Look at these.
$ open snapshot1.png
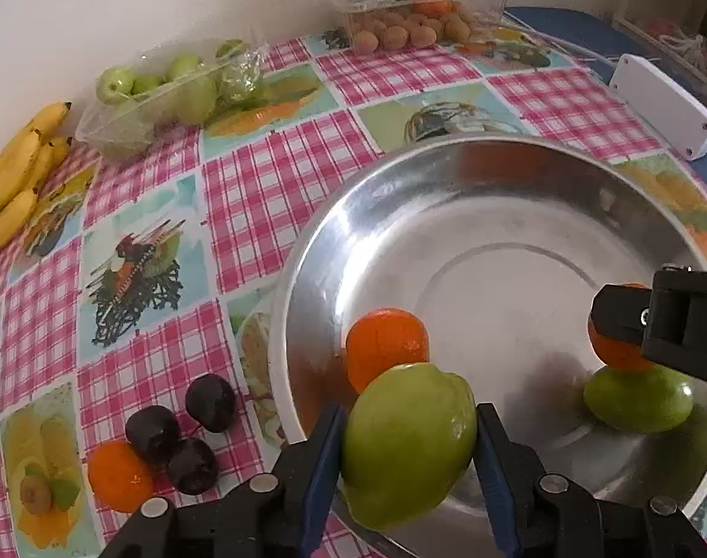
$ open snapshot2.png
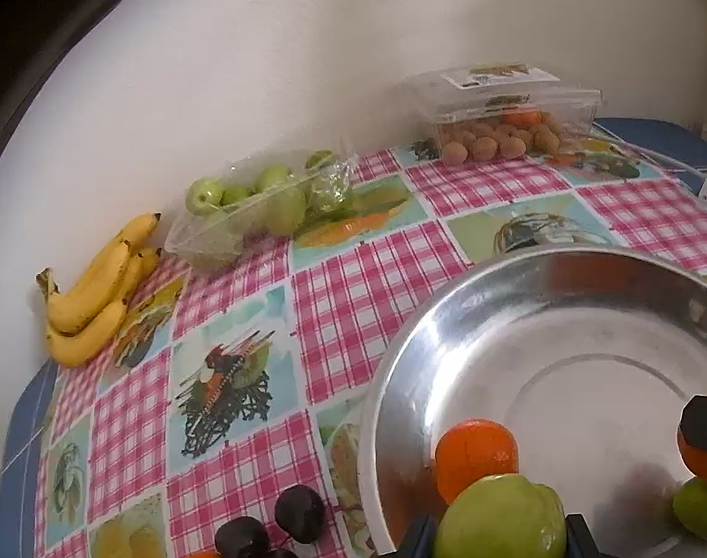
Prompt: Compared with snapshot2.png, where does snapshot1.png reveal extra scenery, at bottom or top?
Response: bottom

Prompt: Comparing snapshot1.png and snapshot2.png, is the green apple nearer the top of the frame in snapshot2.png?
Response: no

